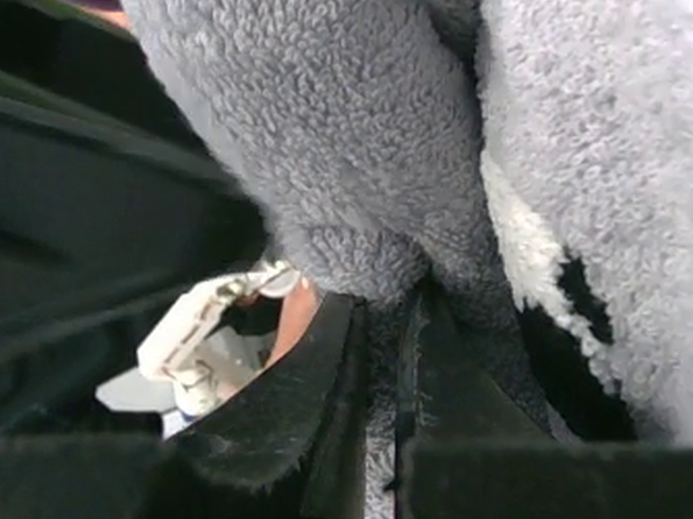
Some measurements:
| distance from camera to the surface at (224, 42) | 10 cm |
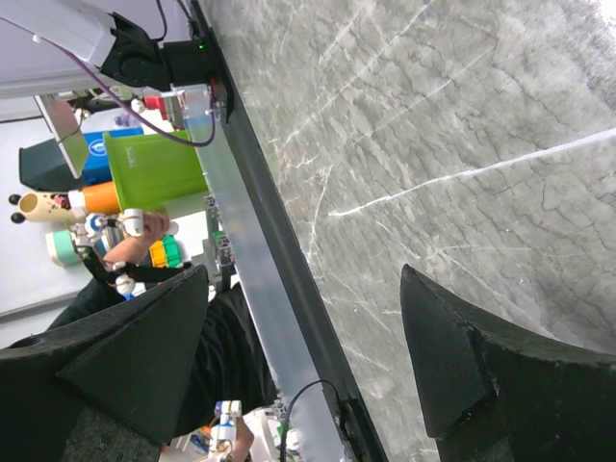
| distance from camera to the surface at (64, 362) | 7 cm |
